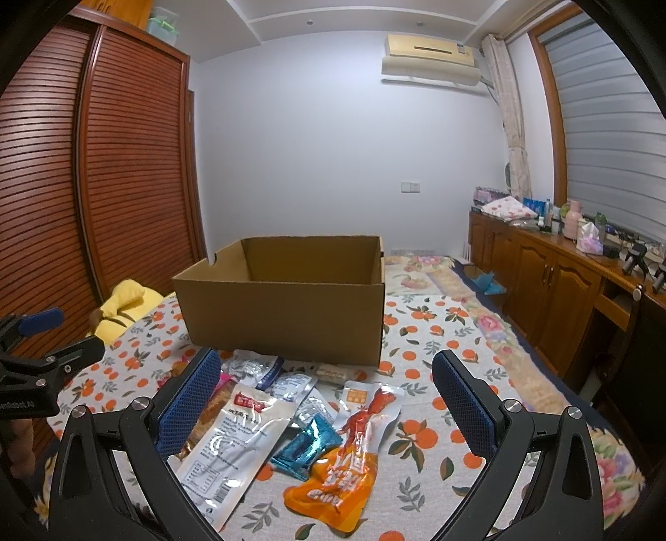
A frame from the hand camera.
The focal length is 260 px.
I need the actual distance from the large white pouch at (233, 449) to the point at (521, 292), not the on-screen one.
roughly 173.0 cm
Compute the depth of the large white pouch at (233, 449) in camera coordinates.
roughly 18.2 cm
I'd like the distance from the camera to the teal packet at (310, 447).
roughly 19.0 cm
